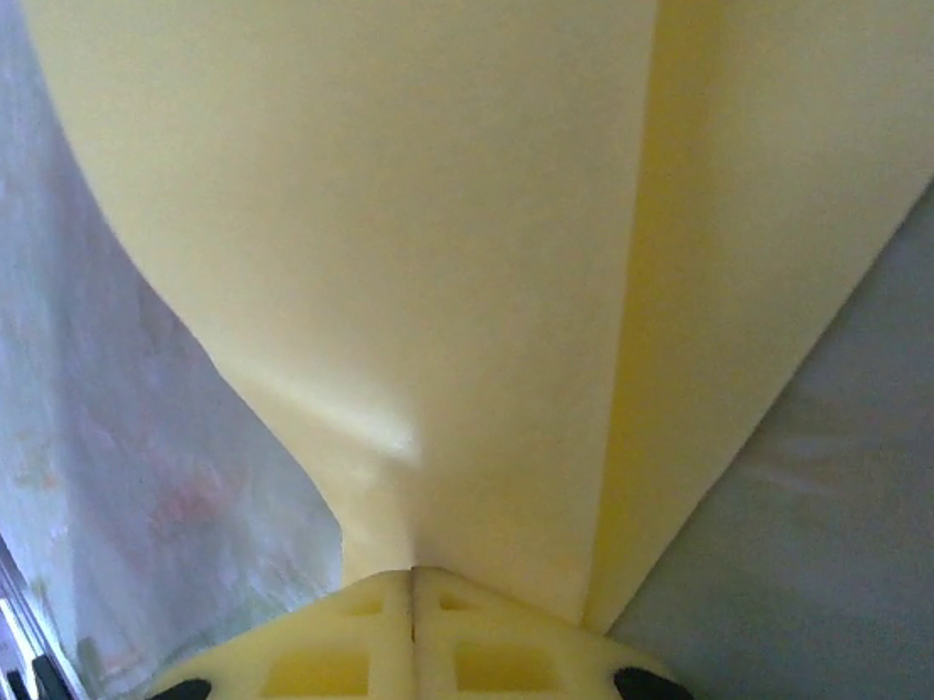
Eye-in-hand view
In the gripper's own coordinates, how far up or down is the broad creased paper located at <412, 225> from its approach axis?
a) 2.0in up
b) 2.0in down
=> a
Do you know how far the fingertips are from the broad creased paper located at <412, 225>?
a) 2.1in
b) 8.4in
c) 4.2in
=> a
